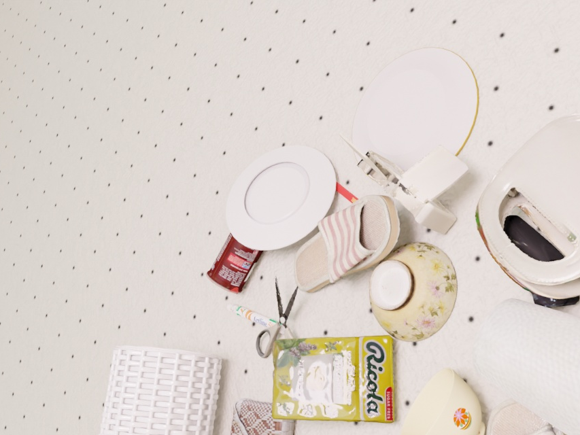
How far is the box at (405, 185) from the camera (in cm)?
84.5
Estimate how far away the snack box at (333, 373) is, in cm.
89.6
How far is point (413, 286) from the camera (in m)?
0.85
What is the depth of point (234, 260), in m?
1.07
